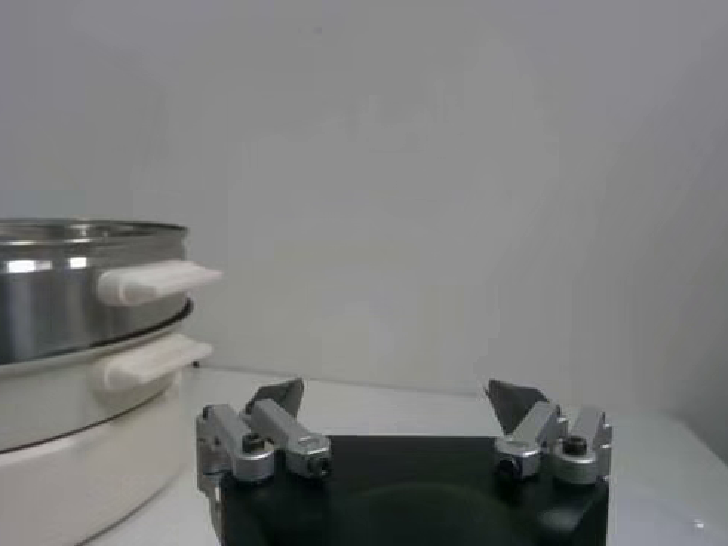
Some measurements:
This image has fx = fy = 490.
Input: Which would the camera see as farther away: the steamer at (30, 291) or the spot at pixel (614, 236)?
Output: The spot at pixel (614, 236)
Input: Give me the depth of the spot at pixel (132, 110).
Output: 69.5 centimeters
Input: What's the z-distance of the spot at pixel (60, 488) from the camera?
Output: 32.6 centimeters
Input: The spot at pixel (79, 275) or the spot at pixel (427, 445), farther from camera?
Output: The spot at pixel (79, 275)
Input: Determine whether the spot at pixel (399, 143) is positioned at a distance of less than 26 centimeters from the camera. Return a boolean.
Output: False
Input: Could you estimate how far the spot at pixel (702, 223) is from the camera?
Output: 54.8 centimeters
